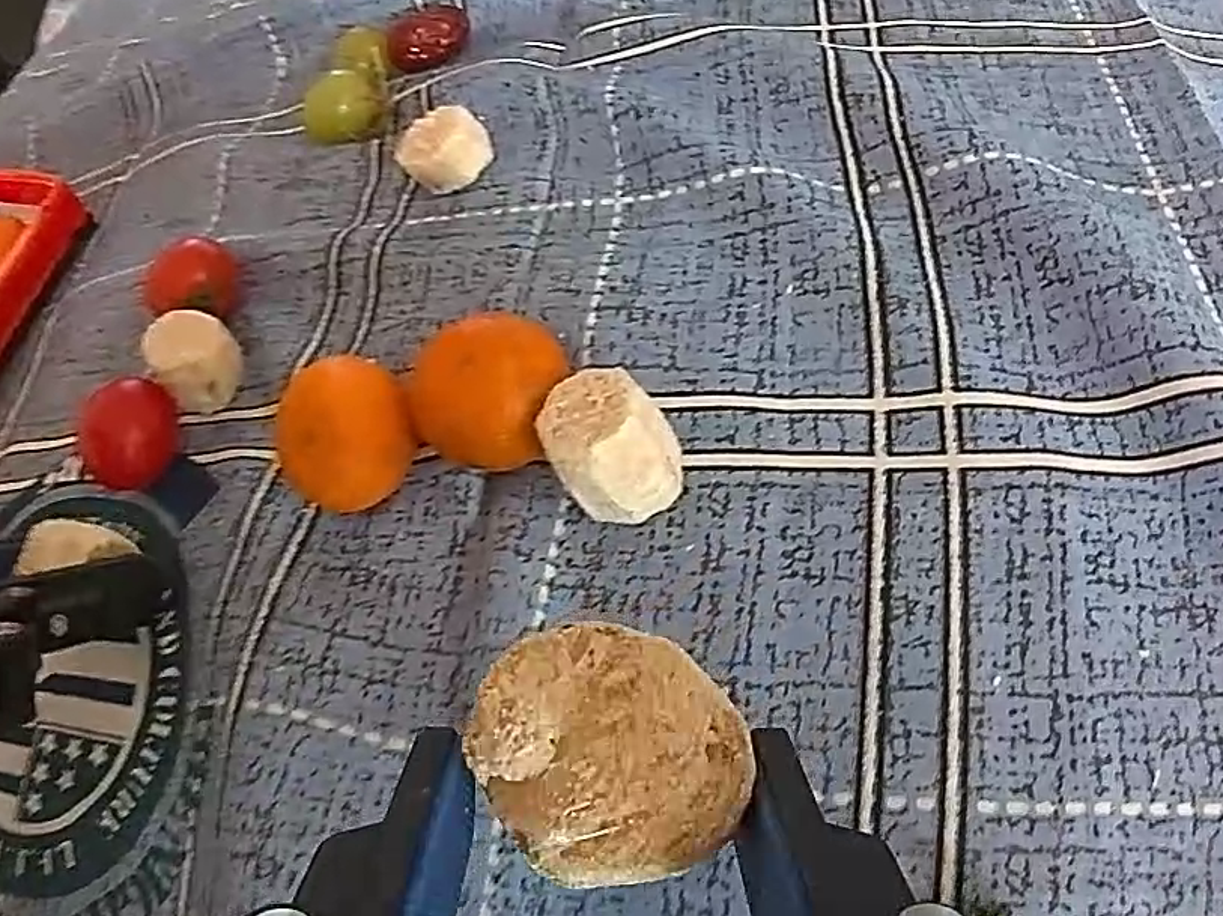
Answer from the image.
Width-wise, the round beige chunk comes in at 31 millimeters.
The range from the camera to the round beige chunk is 103 millimeters.
